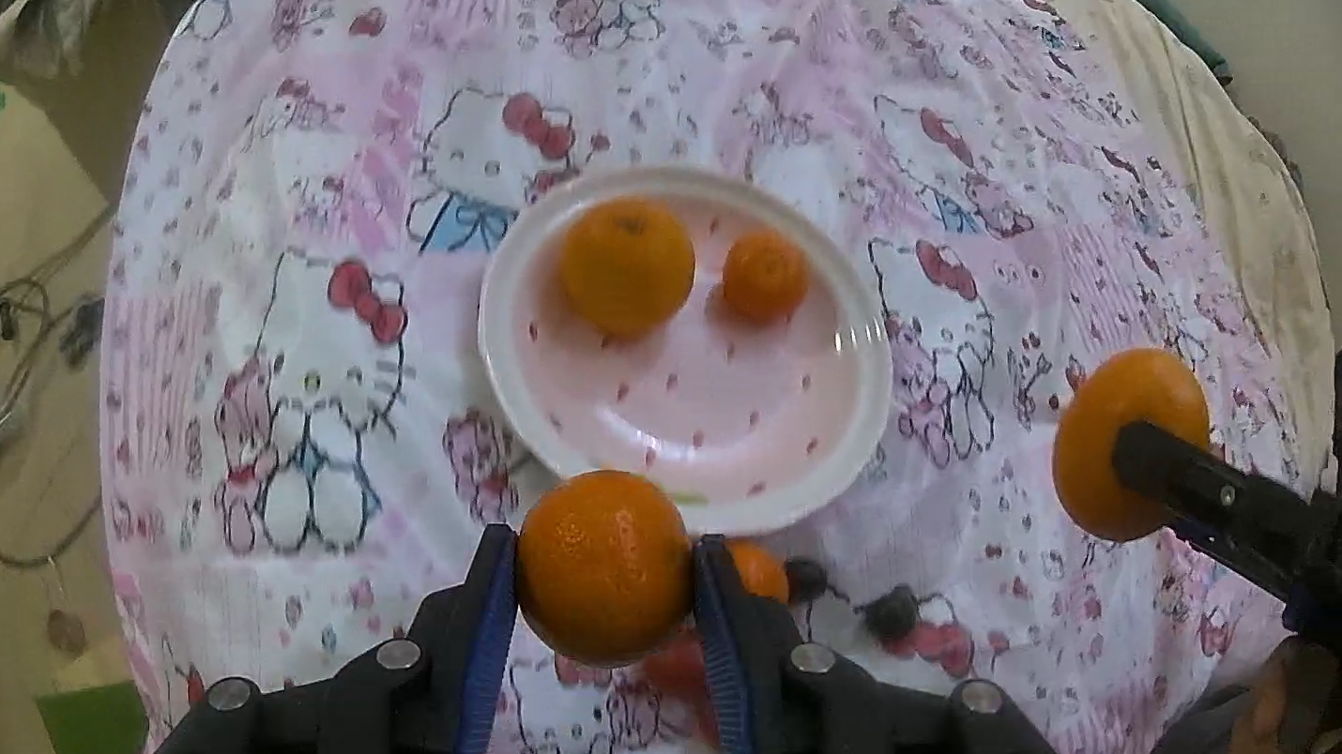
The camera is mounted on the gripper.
Q1. which direction in depth does the white-rimmed pink round plate located at 788,495 travel to get to the small round orange mandarin: farther from the camera or closer to it?
A1. Closer

Q2. To end up at the white pink-spotted plate located at 868,401, should the cloth located at 300,270 be nudged left or right?
A2. Right

Q3. For the white-rimmed pink round plate located at 788,495, the stationary target, which direction must the cloth located at 300,270 be moved horizontally in the image?
A3. Right

Q4. Using the small round orange mandarin as the anchor, say whether the cloth located at 300,270 is right or left of it in the image.
A4. Left

Q5. Would the small round orange mandarin turn out too wide for fingers spreading to 2.2 cm? (yes/no)
A5. Yes

